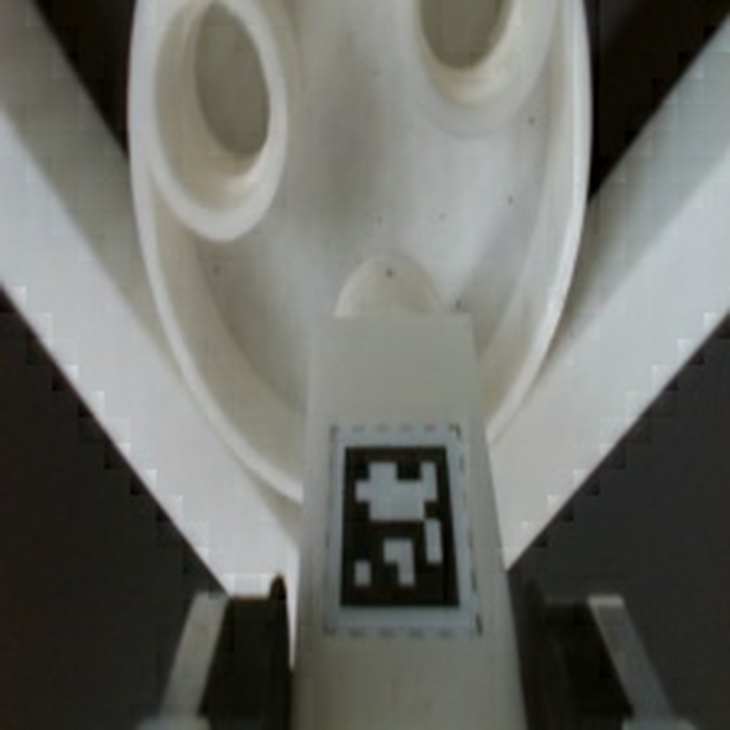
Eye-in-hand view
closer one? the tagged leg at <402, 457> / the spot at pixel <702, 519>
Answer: tagged leg at <402, 457>
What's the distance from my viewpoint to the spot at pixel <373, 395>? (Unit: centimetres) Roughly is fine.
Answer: 9
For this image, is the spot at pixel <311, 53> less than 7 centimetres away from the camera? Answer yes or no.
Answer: No.
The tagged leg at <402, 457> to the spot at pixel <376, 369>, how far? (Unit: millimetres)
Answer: 12
